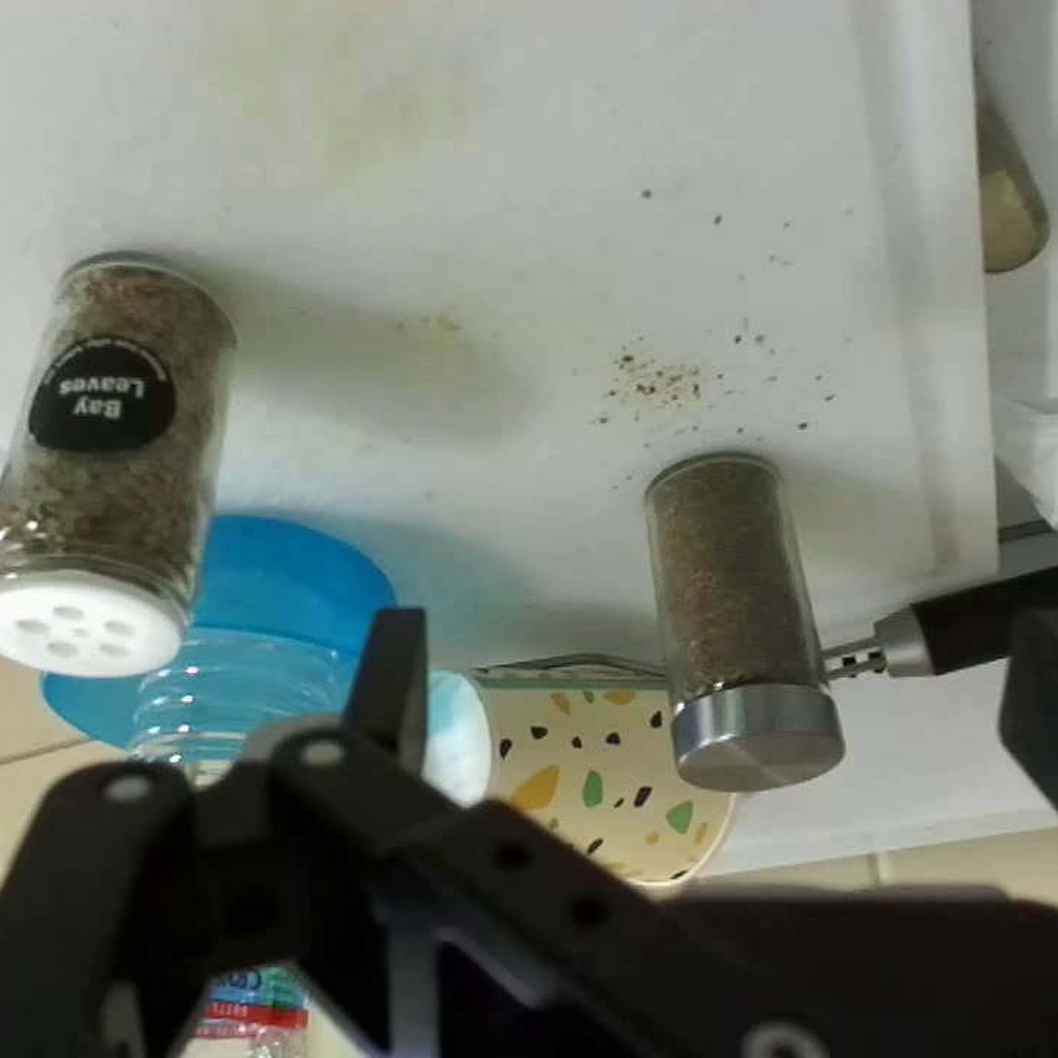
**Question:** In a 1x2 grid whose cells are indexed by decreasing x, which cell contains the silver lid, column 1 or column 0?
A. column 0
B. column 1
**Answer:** A. column 0

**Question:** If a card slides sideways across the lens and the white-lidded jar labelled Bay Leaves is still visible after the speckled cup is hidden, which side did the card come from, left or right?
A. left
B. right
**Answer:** B. right

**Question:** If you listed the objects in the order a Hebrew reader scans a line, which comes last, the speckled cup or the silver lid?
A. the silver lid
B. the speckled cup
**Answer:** B. the speckled cup

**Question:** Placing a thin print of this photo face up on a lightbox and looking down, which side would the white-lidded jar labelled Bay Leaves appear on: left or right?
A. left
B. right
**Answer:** A. left

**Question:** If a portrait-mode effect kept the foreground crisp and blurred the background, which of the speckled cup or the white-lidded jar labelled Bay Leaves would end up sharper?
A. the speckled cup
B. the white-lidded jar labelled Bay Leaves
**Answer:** B. the white-lidded jar labelled Bay Leaves

